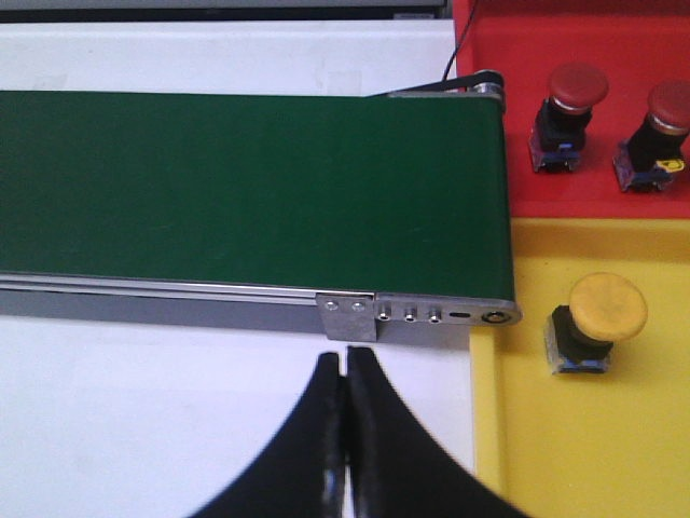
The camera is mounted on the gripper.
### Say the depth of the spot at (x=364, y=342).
35.9 centimeters

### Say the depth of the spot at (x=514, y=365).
34.0 centimeters

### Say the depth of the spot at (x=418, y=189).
33.1 centimeters

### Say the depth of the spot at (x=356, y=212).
32.6 centimeters

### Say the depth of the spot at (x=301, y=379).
34.9 centimeters

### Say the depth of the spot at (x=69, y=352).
37.0 centimeters

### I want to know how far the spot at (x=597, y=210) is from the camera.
35.9 centimeters

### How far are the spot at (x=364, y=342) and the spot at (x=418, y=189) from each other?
10.9 centimeters

